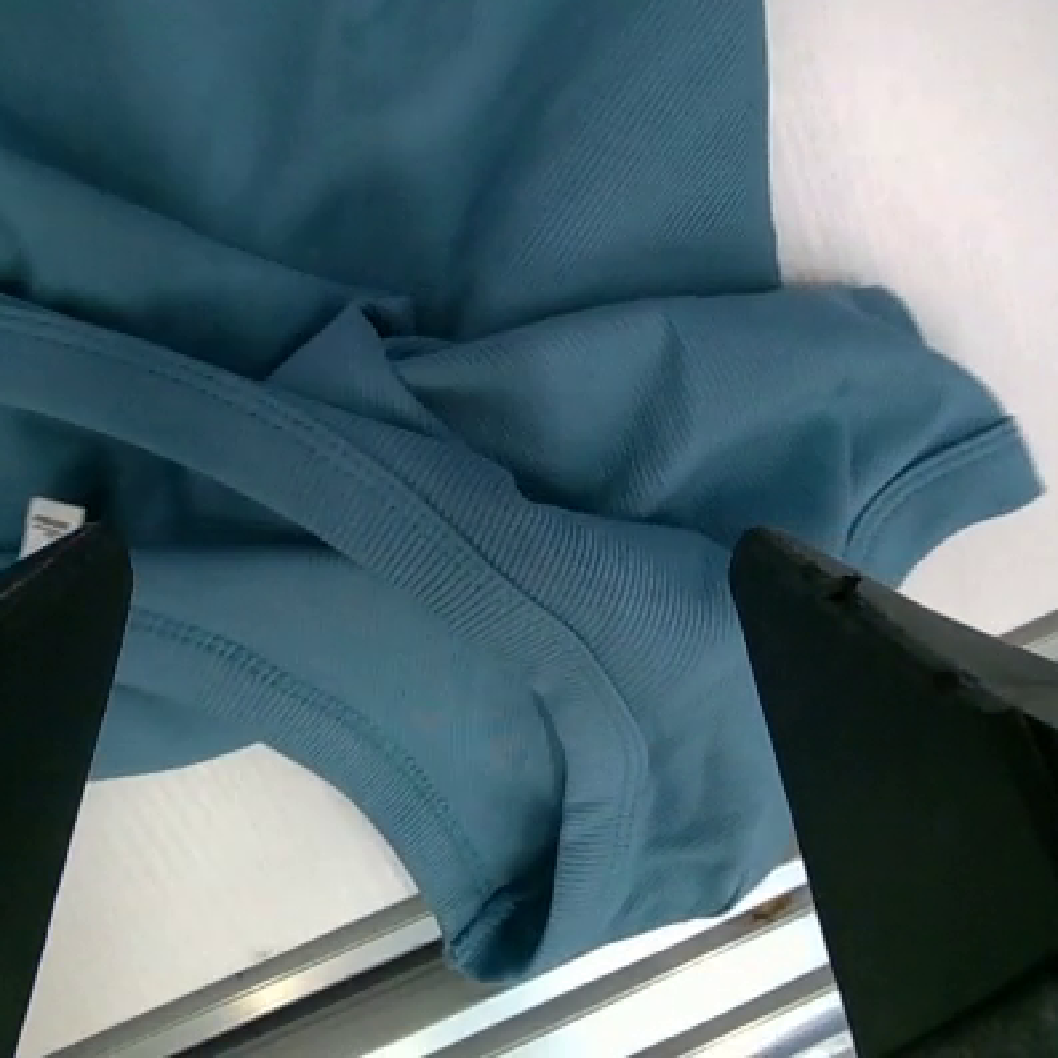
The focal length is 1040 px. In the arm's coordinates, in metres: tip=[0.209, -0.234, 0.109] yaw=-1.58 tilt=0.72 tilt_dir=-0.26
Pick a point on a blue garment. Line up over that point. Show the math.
Blue garment: pixel (297, 217)
Where the gripper would land: (387, 489)
Error right in the picture ≈ -0.013 m
Error up in the picture ≈ 0.050 m
Picture right, in the arm's axes = (cos(yaw), sin(yaw)) = (cos(-1.58), sin(-1.58)) = (-0.009, -1.000)
Picture up, in the arm's axes = (-sin(yaw), cos(yaw)) = (1.000, -0.009)
Move = error right * picture right + error up * picture up = -0.013 * (-0.009, -1.000) + 0.050 * (1.000, -0.009) = (0.050, 0.013) m
New position = tip + move = (0.209, -0.234) + (0.050, 0.013) = (0.259, -0.221) m
Length of the move = sqrt(0.050^2 + 0.013^2) = 0.052 m
Lined up already (within 0.02 m)? 0.052 >= 0.02, so no
